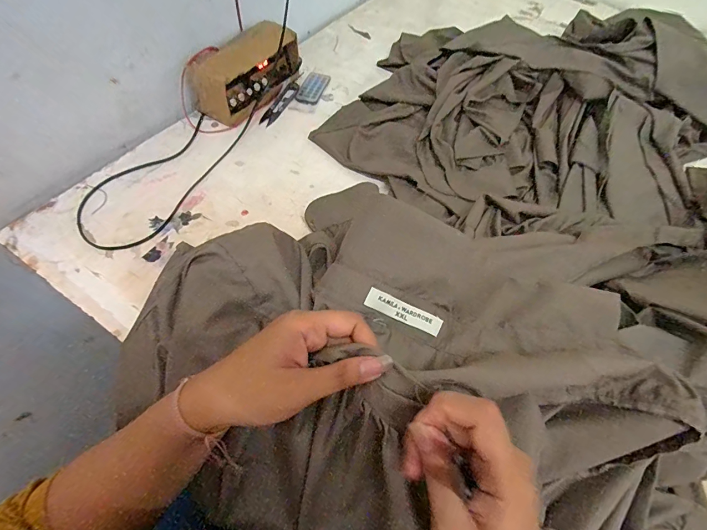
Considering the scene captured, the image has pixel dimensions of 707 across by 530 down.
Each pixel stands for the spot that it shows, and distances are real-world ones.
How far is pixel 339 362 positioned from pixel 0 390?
2.129 ft

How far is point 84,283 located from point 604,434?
53.2cm

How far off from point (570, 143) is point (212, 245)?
0.503 m

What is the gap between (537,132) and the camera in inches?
21.16

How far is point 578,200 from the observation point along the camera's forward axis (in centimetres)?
50.2

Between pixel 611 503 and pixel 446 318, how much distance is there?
181 mm

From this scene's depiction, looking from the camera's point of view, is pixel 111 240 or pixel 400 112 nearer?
pixel 111 240

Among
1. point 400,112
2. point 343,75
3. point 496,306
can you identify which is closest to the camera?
point 496,306

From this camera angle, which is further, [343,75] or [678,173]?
[343,75]

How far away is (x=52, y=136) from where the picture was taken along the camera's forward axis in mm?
465

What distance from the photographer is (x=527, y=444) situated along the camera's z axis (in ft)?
0.877

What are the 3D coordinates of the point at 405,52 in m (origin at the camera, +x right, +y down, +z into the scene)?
(0.098, -0.397, 0.694)

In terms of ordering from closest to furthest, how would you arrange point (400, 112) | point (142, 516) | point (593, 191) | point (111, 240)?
point (142, 516), point (111, 240), point (593, 191), point (400, 112)

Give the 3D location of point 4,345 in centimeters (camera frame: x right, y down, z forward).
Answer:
(-51.9, 12.0, 55.2)

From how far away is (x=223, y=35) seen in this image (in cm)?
58.0

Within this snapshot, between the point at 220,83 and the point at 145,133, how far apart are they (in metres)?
0.140

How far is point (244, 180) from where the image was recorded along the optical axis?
0.523m

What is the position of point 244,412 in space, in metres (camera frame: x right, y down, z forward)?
(-0.071, 0.096, 0.241)

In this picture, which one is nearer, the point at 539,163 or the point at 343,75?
the point at 539,163

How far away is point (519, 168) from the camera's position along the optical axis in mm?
521

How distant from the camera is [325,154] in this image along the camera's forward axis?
0.555m

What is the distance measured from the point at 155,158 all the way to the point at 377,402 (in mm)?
480

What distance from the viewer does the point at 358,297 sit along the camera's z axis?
282 mm
